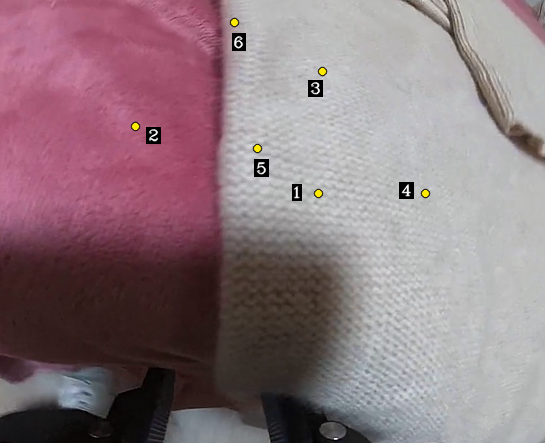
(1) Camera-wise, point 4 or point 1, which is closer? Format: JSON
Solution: {"result": "point 1"}
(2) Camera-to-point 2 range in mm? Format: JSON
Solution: {"result_mm": 72}
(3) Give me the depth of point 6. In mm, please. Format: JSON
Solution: {"result_mm": 87}
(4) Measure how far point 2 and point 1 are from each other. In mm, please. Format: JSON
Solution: {"result_mm": 43}
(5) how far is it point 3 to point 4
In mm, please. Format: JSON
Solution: {"result_mm": 46}
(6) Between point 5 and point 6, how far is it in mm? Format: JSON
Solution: {"result_mm": 44}
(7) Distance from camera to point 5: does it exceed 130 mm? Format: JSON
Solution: {"result": false}
